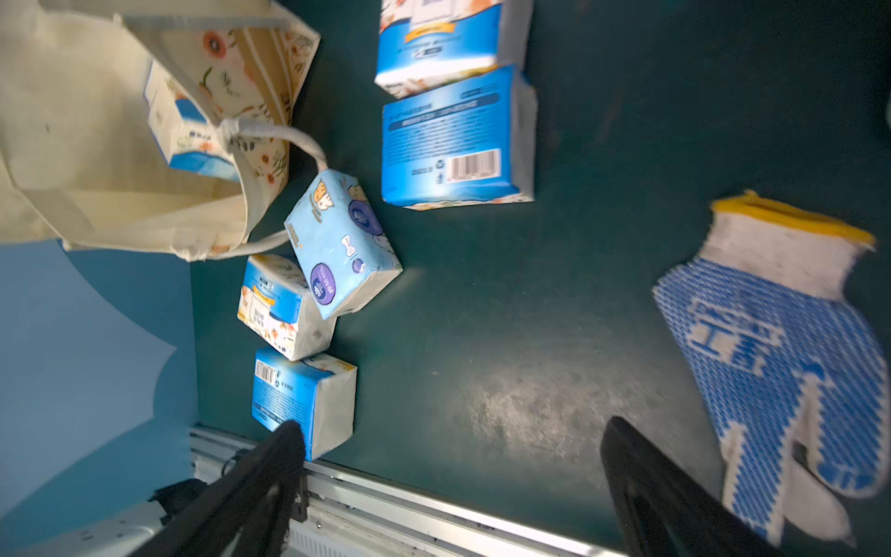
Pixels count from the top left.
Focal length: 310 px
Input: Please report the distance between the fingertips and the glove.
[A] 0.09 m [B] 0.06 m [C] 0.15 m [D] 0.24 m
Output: [D]
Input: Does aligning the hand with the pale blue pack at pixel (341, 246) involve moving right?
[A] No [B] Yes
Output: [A]
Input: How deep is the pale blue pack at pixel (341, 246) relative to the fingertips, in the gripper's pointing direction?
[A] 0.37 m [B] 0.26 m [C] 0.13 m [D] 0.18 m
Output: [B]
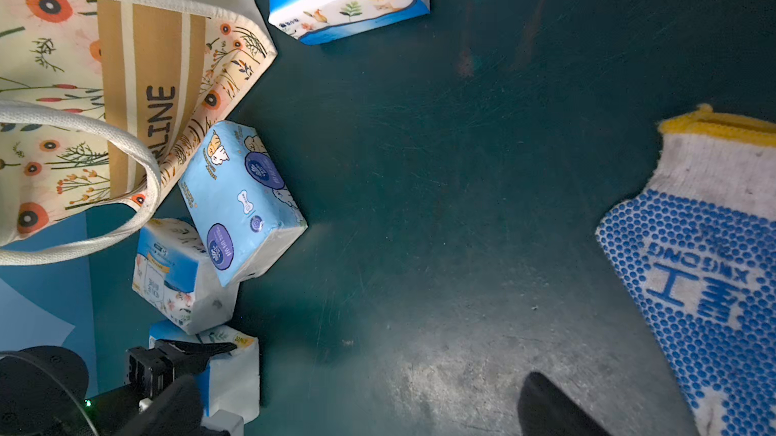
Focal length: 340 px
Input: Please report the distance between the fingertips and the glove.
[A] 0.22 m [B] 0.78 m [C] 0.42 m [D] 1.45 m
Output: [A]
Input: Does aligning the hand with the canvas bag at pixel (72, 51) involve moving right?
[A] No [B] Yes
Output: [A]
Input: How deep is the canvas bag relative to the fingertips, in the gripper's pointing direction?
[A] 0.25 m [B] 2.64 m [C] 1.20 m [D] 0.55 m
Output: [A]
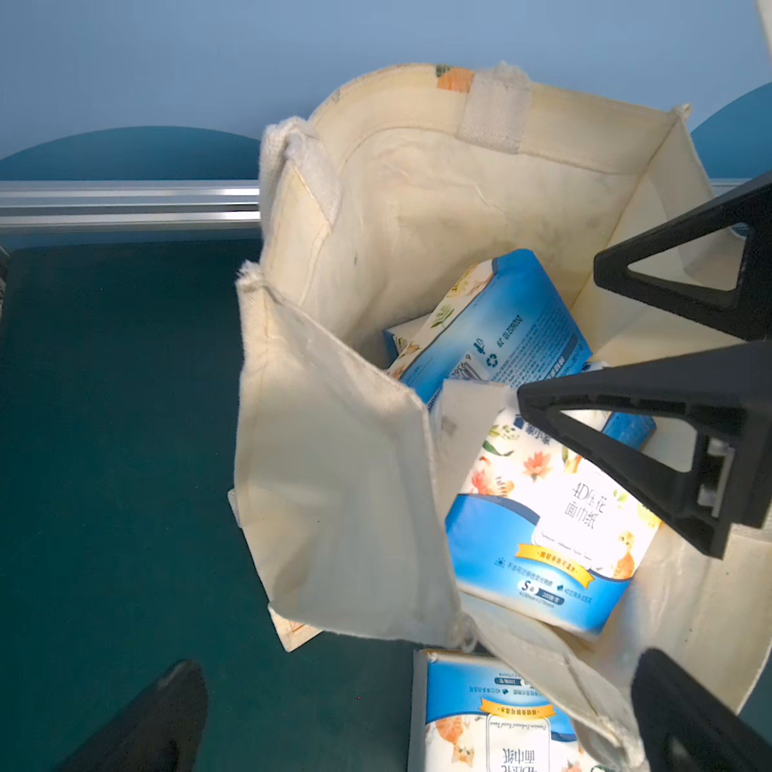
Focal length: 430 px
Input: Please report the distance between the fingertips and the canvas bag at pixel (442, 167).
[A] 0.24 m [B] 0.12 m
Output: [A]
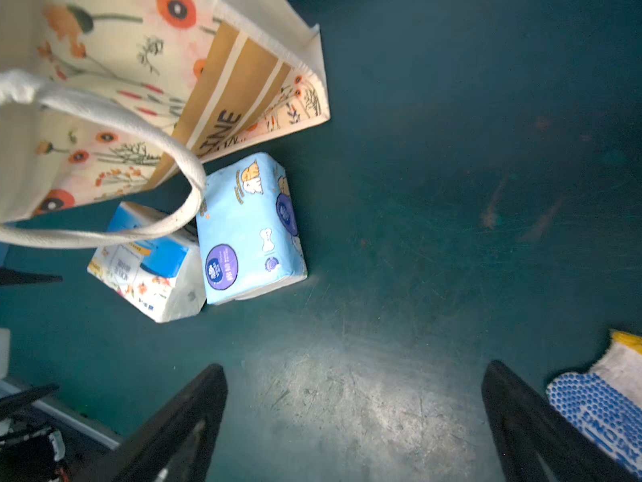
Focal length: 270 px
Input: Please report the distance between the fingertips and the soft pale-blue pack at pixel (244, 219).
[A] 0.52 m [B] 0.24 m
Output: [B]
